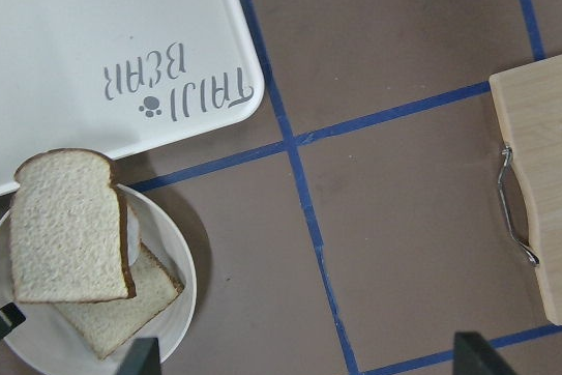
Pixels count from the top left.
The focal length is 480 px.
[INFO] object width the bread at pixel (x=69, y=210) (inches): 4.1
